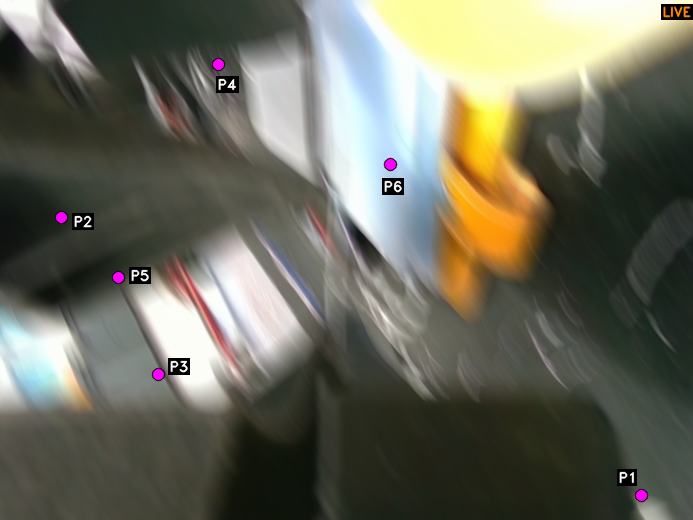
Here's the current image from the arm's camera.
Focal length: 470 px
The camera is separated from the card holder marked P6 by 156 millimeters.
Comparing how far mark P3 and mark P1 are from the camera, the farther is mark P3.
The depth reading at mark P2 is 112 millimeters.
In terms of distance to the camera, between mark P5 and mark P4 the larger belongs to mark P4.
